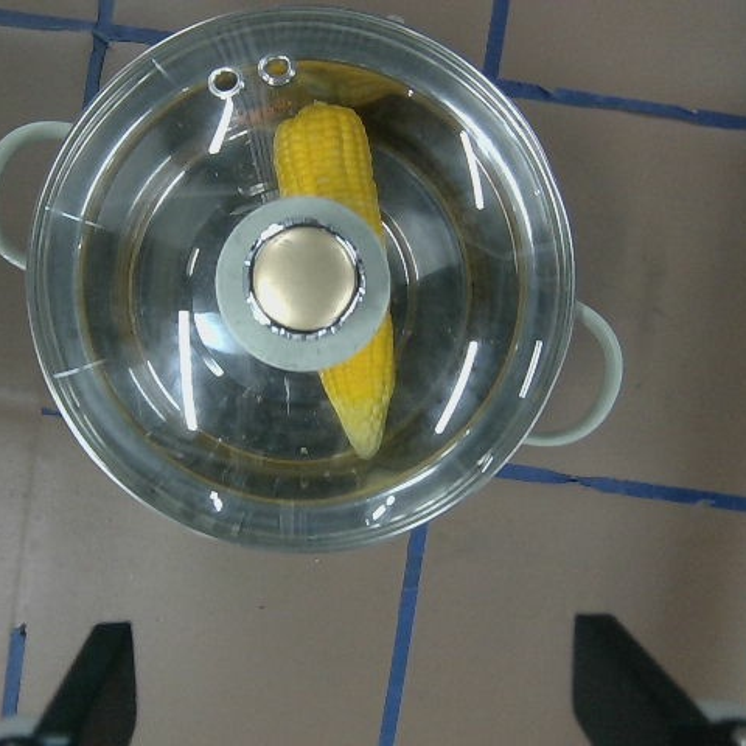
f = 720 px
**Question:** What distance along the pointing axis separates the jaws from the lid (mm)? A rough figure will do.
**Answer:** about 101 mm

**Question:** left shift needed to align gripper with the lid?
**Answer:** yes

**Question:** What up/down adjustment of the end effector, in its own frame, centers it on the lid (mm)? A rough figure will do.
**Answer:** up 69 mm

